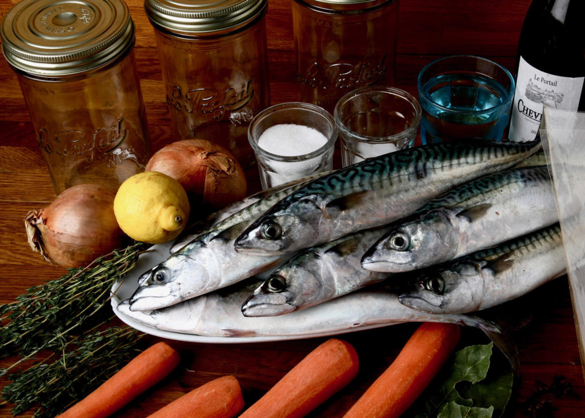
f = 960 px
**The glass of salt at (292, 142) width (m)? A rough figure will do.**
It measures about 0.07 m.

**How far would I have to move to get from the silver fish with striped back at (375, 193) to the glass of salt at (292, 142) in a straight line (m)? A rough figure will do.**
0.12 m or so.

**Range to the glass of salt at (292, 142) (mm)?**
The camera is 816 mm from the glass of salt at (292, 142).

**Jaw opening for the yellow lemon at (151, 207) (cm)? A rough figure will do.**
It's about 6 cm across.

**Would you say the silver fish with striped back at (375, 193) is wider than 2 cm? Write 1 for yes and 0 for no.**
1

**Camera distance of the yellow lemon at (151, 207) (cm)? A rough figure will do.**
I'd estimate 74 cm.

